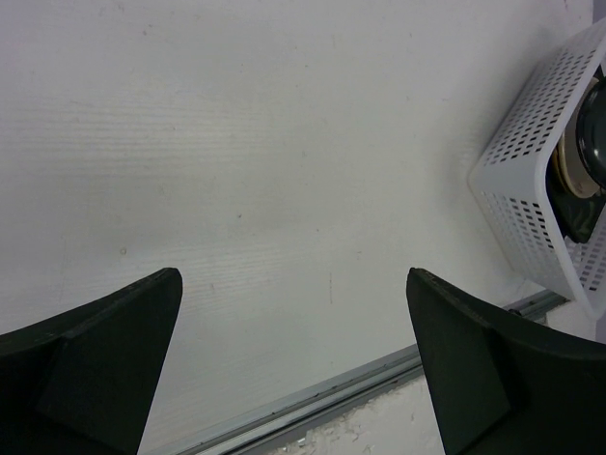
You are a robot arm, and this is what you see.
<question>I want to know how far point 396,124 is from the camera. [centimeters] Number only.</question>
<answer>37.8</answer>
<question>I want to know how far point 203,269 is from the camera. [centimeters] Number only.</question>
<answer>27.8</answer>
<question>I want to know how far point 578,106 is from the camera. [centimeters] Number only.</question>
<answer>45.3</answer>
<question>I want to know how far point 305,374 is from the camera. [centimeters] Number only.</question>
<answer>33.8</answer>
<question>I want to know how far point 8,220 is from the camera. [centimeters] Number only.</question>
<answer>21.2</answer>
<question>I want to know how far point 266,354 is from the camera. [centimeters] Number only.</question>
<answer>31.3</answer>
